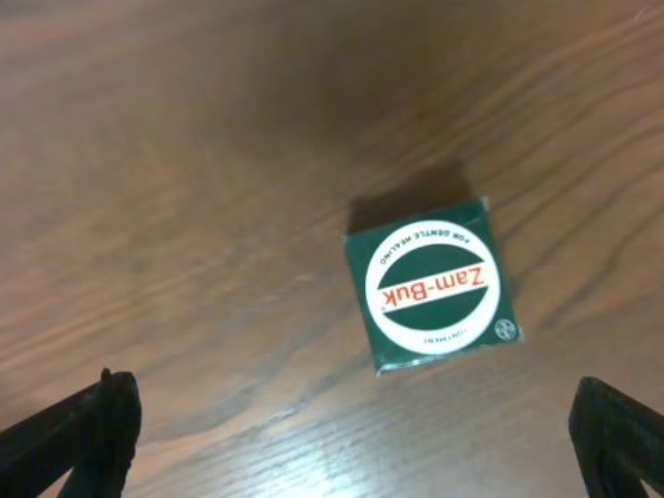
**Give the pixel coordinates of a green Zam-Buk box.**
<435, 288>

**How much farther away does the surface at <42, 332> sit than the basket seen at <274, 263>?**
not in the image

